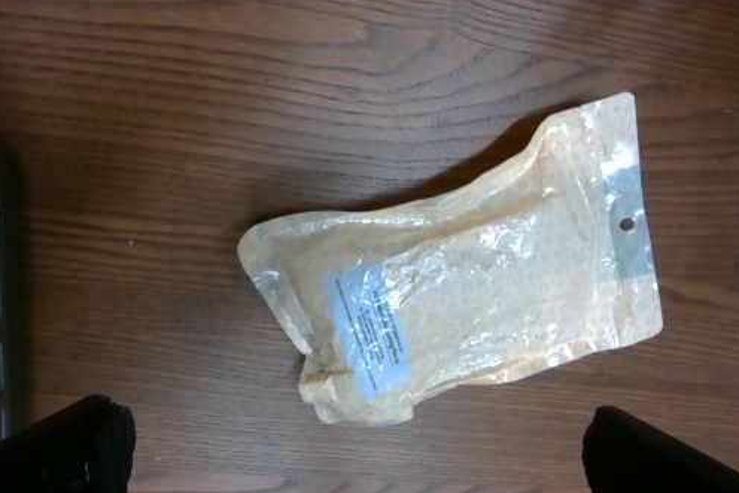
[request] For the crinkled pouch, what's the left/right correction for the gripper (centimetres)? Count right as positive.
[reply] +6.7
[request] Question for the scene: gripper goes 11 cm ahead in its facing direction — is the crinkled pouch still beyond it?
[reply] Yes
